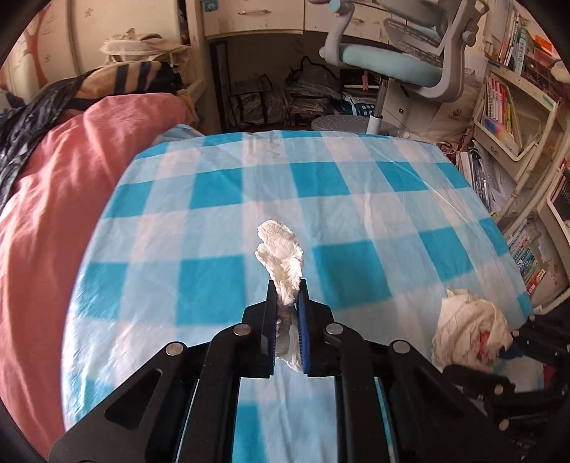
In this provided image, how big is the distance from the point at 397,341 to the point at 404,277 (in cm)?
10.7

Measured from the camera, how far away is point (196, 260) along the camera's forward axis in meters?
0.165

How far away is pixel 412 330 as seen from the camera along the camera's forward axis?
12.9 cm

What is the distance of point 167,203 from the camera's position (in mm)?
203

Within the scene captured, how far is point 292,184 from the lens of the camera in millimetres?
220

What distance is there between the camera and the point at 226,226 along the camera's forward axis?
0.613ft

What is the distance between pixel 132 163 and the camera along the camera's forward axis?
249 mm

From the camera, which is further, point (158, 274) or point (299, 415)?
point (158, 274)

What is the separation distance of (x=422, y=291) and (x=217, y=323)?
15.9cm

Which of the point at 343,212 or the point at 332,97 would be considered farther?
the point at 332,97

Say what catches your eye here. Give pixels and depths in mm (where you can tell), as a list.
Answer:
- desk [261, 22]
- pink blanket [64, 171]
- blue-and-white checked table [214, 199]: 206 mm
- crumpled white tissue [281, 249]: 132 mm
- grey-and-teal office chair [392, 61]: 377 mm

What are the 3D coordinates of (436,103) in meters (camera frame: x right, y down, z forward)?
(0.556, -0.466, 0.550)

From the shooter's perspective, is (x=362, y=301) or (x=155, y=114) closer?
(x=362, y=301)

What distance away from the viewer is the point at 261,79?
3.701 ft

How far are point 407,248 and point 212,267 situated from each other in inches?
6.55

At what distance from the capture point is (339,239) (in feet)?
0.589

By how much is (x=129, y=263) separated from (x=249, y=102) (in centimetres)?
114.4

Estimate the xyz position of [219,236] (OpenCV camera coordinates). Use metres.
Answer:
(-0.054, 0.004, 0.180)
